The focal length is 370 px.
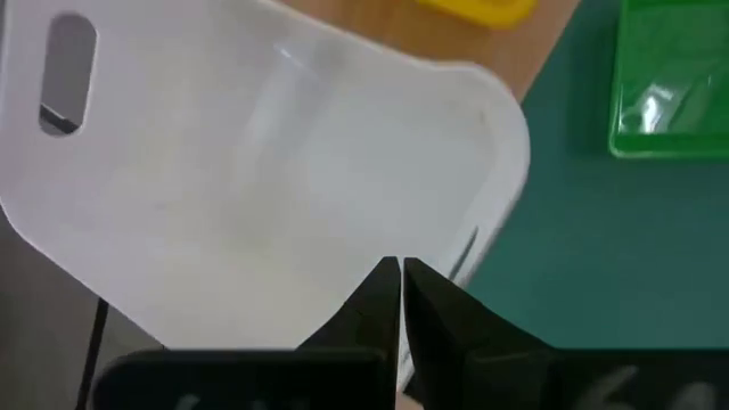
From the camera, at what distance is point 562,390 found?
0.116 ft

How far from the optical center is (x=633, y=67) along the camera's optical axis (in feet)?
0.90

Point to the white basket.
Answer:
[263,171]

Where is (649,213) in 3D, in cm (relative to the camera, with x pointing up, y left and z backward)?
(-0.4, -21.9, -28.3)

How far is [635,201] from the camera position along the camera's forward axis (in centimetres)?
28.6

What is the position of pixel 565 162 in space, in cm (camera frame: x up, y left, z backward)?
(3.8, -16.1, -29.9)

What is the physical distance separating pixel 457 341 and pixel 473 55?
0.16 metres

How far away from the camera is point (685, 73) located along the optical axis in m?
0.26

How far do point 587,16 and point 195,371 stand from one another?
348 millimetres

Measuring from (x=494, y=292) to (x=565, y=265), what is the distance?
63 mm

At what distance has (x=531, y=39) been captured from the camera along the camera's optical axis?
171mm

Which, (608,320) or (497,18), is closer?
(497,18)

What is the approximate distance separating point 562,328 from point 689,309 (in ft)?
0.30

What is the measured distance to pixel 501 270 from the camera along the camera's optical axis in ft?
1.08

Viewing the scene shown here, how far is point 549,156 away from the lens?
30.3 cm

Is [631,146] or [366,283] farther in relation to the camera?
[631,146]

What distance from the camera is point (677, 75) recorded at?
0.27m

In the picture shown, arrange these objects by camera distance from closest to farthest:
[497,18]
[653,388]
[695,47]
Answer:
1. [653,388]
2. [497,18]
3. [695,47]
